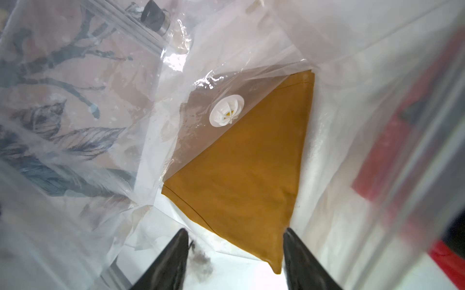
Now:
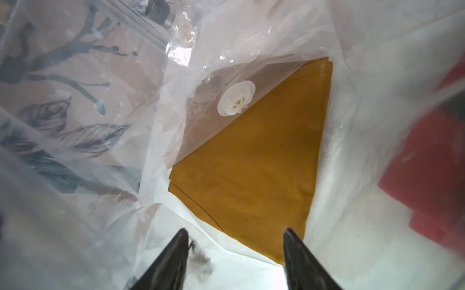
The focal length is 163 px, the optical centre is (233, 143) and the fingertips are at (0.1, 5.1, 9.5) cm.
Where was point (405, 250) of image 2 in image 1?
[373, 245]
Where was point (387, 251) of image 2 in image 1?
[357, 246]
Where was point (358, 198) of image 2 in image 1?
[334, 198]
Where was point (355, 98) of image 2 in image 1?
[335, 105]
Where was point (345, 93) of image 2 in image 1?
[326, 100]
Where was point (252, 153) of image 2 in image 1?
[241, 157]
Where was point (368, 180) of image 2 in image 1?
[343, 182]
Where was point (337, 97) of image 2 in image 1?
[319, 104]
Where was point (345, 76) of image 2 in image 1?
[326, 85]
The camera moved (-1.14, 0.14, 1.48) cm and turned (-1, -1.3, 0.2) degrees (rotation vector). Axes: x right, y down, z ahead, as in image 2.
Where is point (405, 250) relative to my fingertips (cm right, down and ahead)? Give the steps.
In image 1: (373, 245)
Lens distortion: small
Without the rotation = (373, 245) rotated by (1, 1.3, -0.2) degrees = (378, 243)
Shift in x = 378 - 405 = -27 px
Pixels from centre = 378 - 233 = 145 px
Depth = (focal length × move right - pixels from centre × move ahead) / shift = (163 × (-1.14) - 145 × 1.48) / (-27) = (-185.82 - 214.6) / (-27) = -400.42 / (-27) = 14.8 cm
Right of the camera ≈ 15.7 cm
Down from the camera ≈ 9.1 cm
Offset = (right, down, depth) - fingertips = (15.7, 9.1, 14.8) - (0.1, 5.1, 9.5) = (15.6, 4.0, 5.3) cm
Between the fingers? no
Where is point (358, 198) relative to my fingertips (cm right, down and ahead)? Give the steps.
In image 1: (334, 198)
Lens distortion: small
Without the rotation = (334, 198) rotated by (1, 1.3, -0.2) degrees = (339, 195)
Shift in x = 339 - 358 = -19 px
Pixels from centre = 339 - 233 = 106 px
Depth = (focal length × move right - pixels from centre × move ahead) / shift = (163 × (-1.14) - 106 × 1.48) / (-19) = (-185.82 - 156.88) / (-19) = -342.7 / (-19) = 18.0 cm
Right of the camera ≈ 13.8 cm
Down from the camera ≈ 5.7 cm
Offset = (right, down, depth) - fingertips = (13.8, 5.7, 18.0) - (0.1, 5.1, 9.5) = (13.7, 0.6, 8.5) cm
Between the fingers? no
